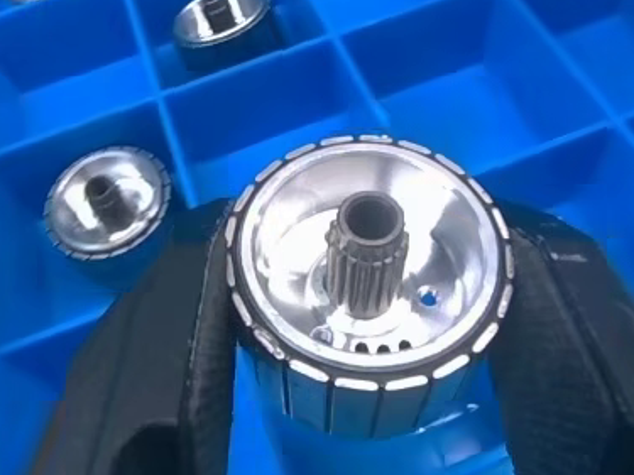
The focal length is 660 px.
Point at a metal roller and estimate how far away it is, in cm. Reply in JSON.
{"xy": [371, 267], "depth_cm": 8.1}
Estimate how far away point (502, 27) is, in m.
0.189
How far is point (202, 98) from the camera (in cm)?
18.6
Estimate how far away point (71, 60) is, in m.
0.229
